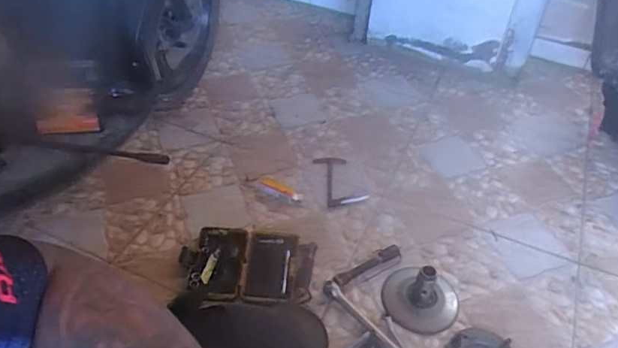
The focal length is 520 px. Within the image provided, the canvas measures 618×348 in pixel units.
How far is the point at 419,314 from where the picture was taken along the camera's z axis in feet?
2.99

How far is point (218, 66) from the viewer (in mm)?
1363

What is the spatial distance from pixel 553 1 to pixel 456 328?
0.93 m

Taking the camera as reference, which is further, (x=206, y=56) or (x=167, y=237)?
(x=206, y=56)

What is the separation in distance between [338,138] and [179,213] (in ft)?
1.38

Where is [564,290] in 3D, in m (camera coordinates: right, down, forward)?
(0.473, 0.216, 0.975)

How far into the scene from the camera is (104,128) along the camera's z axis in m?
0.84

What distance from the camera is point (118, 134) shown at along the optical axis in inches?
34.11

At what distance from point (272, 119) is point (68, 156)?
1.929 feet

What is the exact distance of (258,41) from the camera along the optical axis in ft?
4.84

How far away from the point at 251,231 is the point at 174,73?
1.495 ft

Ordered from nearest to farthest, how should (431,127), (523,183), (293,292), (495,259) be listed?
1. (293,292)
2. (495,259)
3. (523,183)
4. (431,127)

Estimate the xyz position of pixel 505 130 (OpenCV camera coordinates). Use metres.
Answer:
(0.488, -0.108, 1.298)

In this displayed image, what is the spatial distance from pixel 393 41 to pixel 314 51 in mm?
228

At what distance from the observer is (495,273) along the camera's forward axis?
993mm

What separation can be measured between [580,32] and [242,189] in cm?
105.7

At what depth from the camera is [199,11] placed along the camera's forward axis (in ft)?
4.06

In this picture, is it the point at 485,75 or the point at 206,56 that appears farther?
the point at 485,75

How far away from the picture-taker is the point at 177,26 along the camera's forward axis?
3.526 feet

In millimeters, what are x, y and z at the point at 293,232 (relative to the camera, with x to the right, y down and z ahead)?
(-30, 117, 1037)

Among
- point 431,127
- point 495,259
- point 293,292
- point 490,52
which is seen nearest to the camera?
point 293,292

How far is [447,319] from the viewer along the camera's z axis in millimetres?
909

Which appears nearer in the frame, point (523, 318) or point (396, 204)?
point (523, 318)
